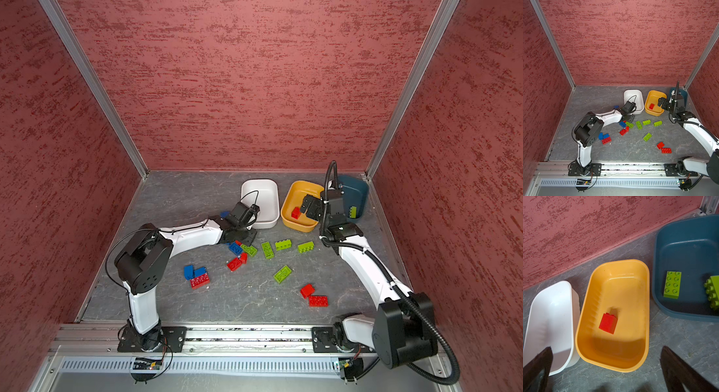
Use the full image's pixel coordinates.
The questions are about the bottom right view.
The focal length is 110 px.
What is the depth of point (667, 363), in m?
0.082
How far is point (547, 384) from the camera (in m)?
0.305
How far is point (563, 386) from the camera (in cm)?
28.8
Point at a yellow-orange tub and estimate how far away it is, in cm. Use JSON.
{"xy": [619, 275], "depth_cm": 35.5}
